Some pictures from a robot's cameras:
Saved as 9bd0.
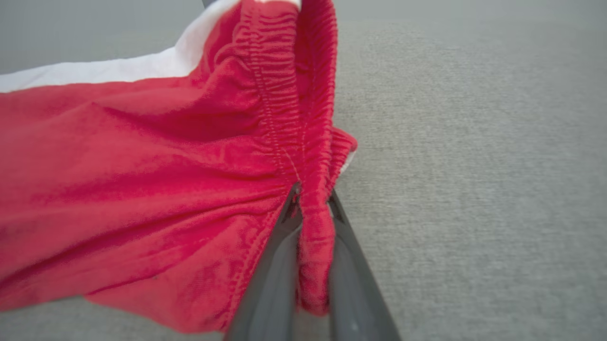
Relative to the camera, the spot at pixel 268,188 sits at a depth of 11.4 cm.
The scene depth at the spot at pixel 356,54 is 18.6 cm.
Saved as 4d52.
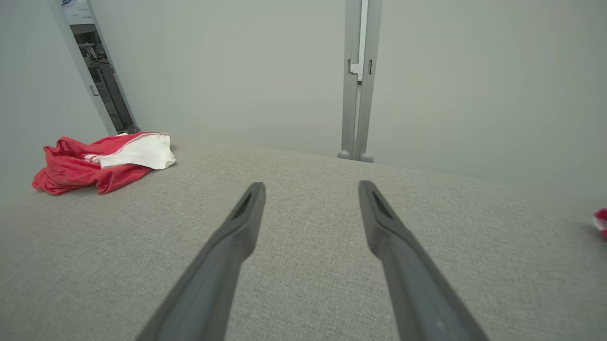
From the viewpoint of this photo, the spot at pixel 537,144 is 53.1 cm away.
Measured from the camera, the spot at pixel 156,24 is 76.2 cm away.
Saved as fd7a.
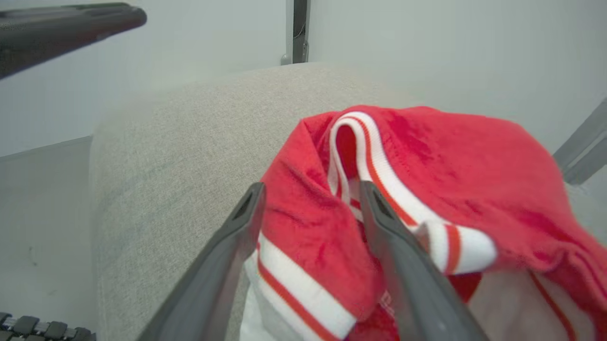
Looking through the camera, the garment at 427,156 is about 11.3 cm away.
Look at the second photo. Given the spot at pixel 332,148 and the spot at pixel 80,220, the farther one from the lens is the spot at pixel 332,148.
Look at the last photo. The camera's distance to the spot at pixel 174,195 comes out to 21.6 cm.
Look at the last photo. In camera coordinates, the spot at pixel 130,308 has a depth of 15.7 cm.
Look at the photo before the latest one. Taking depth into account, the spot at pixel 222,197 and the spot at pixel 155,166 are 16.6 cm apart.
